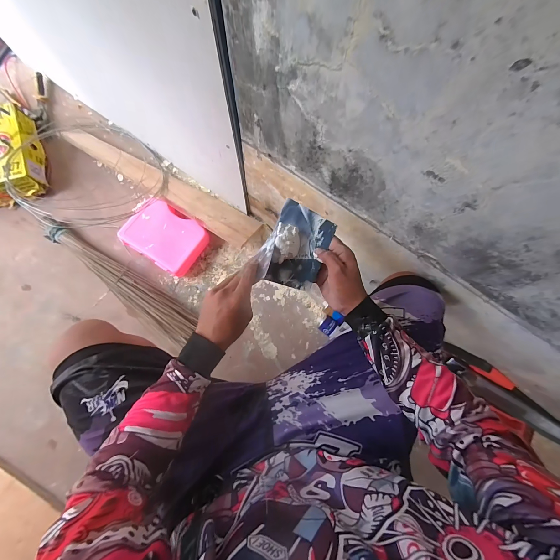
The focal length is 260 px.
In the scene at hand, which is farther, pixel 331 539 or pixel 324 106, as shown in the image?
pixel 324 106

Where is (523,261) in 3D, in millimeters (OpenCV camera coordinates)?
(320, -25, 340)

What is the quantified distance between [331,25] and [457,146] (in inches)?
6.70

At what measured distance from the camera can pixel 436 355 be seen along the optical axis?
0.45 meters

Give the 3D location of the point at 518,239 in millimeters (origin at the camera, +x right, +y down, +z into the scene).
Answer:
(292, -50, 317)

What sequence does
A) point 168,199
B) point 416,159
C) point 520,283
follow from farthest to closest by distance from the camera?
point 168,199 → point 520,283 → point 416,159

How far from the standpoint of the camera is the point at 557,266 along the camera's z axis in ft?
1.04

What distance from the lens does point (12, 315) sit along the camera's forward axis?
73.4 centimetres

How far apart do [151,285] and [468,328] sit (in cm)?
81.7

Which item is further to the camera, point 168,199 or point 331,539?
point 168,199

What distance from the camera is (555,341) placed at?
1.462 feet

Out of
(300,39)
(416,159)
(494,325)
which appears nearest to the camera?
(300,39)

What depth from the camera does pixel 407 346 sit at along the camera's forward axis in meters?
0.39

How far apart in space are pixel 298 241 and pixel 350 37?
25.7cm

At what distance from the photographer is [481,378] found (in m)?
0.73

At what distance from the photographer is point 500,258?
0.36 m

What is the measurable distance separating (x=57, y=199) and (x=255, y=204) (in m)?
0.63

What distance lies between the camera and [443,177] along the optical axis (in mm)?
307

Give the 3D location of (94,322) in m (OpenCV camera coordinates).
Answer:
(-0.339, 0.077, 0.472)

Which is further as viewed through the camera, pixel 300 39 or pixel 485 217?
pixel 485 217

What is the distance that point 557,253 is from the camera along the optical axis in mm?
303

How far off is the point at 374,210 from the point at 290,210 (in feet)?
0.47

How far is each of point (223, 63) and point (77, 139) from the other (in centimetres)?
74.3
